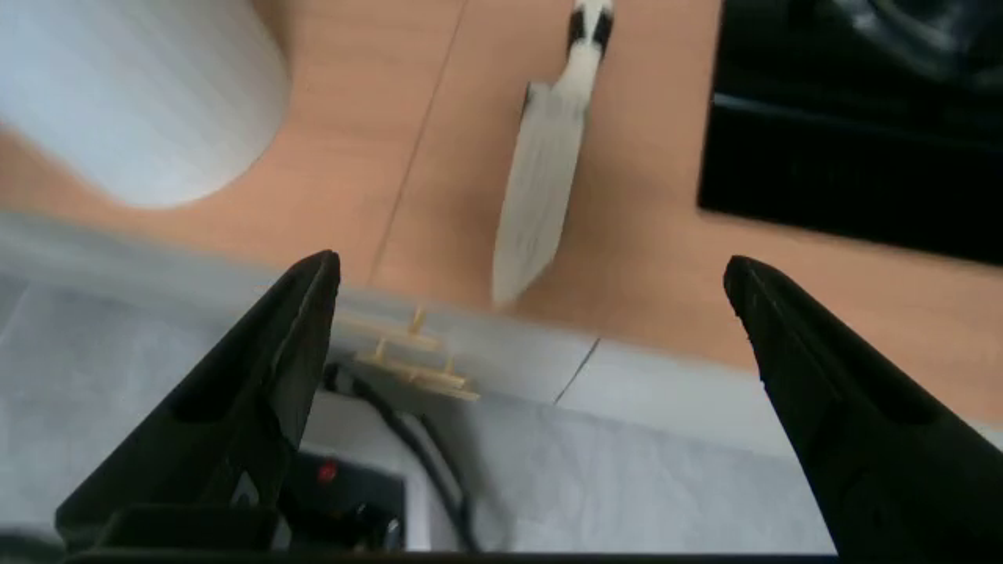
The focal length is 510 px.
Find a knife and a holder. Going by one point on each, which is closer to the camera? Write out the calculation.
Knife: pixel (546, 187), depth ≈ 34.5 cm
Holder: pixel (141, 94), depth ≈ 27.1 cm
Compare the depths: 27.1 < 34.5
Answer: holder
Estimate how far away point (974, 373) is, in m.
0.32
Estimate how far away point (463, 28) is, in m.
0.41
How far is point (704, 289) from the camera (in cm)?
33.5
